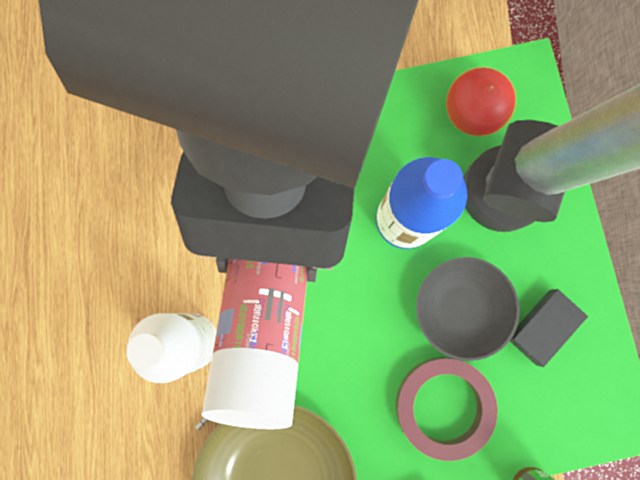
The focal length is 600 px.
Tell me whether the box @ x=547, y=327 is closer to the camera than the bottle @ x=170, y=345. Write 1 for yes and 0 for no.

0

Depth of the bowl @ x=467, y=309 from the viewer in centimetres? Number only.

69.0

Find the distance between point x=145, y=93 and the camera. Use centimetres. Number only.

21.3

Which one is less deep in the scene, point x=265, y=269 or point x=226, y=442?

point x=265, y=269

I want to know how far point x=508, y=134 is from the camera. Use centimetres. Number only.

60.8

